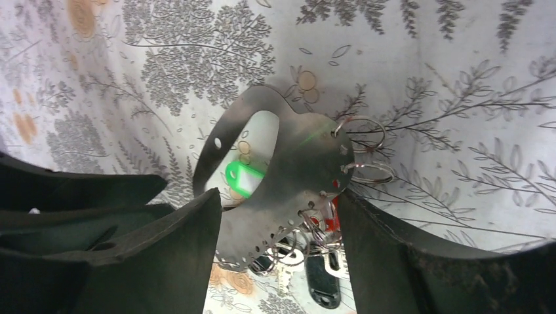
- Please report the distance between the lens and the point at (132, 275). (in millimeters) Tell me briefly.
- In this image, the depth of the point at (132, 275) is roughly 61 mm.
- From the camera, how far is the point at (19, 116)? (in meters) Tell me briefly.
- Measured from the camera, the point at (19, 116) is 0.389 m away.
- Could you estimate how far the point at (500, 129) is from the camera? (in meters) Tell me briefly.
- Relative to the camera, the point at (500, 129) sits at a depth of 0.106 m.
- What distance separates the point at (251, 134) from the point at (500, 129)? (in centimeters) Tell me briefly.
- Measured in 3D, the distance from the point at (251, 134) to the point at (500, 129) is 12.1 cm.
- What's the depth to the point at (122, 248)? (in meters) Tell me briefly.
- From the lens, the point at (122, 248) is about 0.072 m away.
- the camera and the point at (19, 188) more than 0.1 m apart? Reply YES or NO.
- YES.
